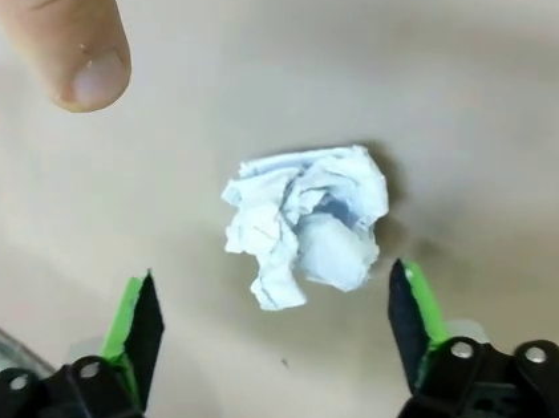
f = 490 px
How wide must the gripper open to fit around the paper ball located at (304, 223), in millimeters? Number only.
54
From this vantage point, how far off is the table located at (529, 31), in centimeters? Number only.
13.7
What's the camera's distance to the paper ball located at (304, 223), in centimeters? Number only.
14.9
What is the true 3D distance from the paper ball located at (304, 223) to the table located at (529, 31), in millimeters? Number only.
96
